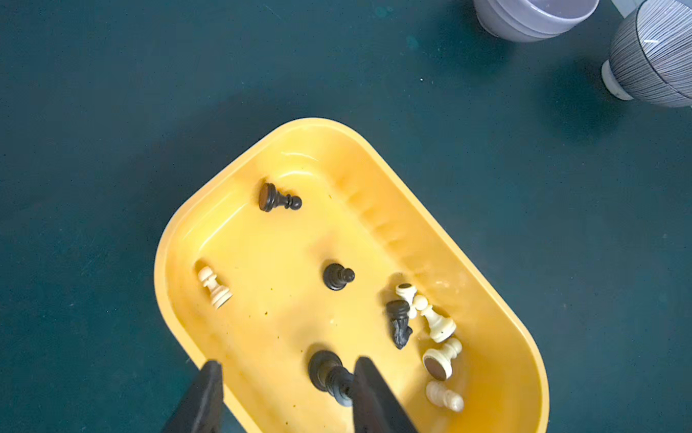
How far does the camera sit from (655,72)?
36.6cm

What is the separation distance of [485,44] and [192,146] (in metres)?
0.322

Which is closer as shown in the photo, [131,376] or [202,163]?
[131,376]

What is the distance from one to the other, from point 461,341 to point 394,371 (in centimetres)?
5.7

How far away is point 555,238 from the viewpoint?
36.5 cm

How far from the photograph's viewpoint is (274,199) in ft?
0.830

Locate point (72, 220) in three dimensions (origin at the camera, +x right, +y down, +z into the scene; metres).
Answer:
(-0.194, 0.004, 0.216)

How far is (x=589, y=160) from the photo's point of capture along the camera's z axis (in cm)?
40.2

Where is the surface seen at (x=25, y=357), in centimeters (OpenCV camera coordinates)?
(-20.5, 8.6, 19.4)

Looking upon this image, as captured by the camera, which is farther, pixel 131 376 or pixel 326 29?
pixel 326 29

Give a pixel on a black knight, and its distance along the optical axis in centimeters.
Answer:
[398,323], 27.5 centimeters

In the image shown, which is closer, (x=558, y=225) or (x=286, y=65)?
(x=286, y=65)

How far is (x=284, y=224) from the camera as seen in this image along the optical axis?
0.875ft

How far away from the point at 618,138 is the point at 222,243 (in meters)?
0.434

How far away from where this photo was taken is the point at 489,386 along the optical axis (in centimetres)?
27.5

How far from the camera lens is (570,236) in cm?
37.3

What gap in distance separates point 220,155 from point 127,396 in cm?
17.0

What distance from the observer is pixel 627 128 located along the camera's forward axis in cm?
43.4
